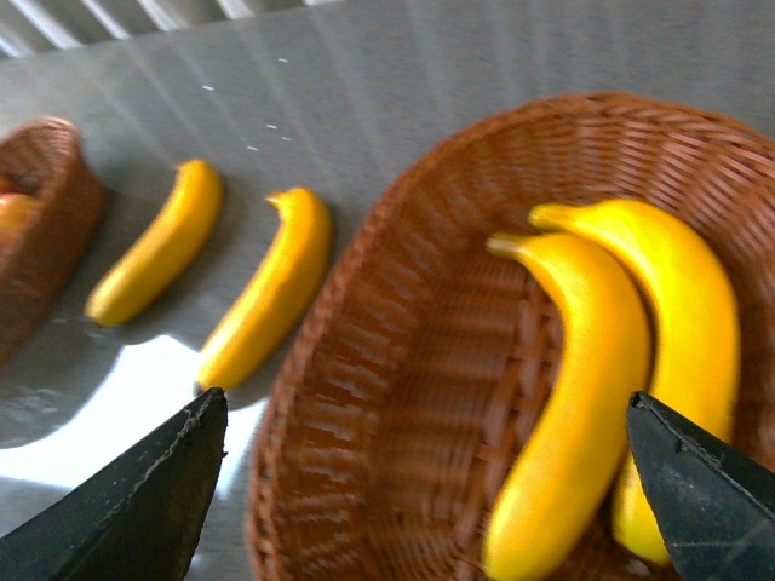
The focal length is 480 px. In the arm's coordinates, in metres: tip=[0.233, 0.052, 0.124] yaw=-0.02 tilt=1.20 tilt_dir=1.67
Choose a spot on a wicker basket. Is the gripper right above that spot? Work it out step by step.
Wicker basket: at (413, 386)
Going straight down, the gripper lands at: (491, 539)
Offset right in the picture ~ -0.039 m
Offset up in the picture ~ 0.090 m
Picture right, in the arm's axes = (cos(yaw), sin(yaw)) = (cos(-0.02), sin(-0.02)) = (1.000, -0.020)
Picture up, in the arm's axes = (-sin(yaw), cos(yaw)) = (0.020, 1.000)
Move = offset right * picture right + offset up * picture up = -0.039 * (1.000, -0.020) + 0.090 * (0.020, 1.000) = (-0.037, 0.091) m
New position = tip + move = (0.233, 0.052) + (-0.037, 0.091) = (0.196, 0.143) m
Distance to move = sqrt((-0.037)**2 + 0.091**2) = 0.098 m
Lined up (within 0.02 m)? 0.098 >= 0.02, so no
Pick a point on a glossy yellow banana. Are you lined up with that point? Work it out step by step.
Glossy yellow banana: at (283, 285)
Going straight down, the gripper lands at: (491, 539)
Offset right in the picture ~ -0.124 m
Offset up in the picture ~ 0.168 m
Picture right, in the arm's axes = (cos(yaw), sin(yaw)) = (cos(-0.02), sin(-0.02)) = (1.000, -0.020)
Picture up, in the arm's axes = (-sin(yaw), cos(yaw)) = (0.020, 1.000)
Move = offset right * picture right + offset up * picture up = -0.124 * (1.000, -0.020) + 0.168 * (0.020, 1.000) = (-0.121, 0.170) m
New position = tip + move = (0.233, 0.052) + (-0.121, 0.170) = (0.112, 0.222) m
Distance to move = sqrt((-0.121)**2 + 0.170**2) = 0.209 m
Lined up (within 0.02 m)? 0.209 >= 0.02, so no
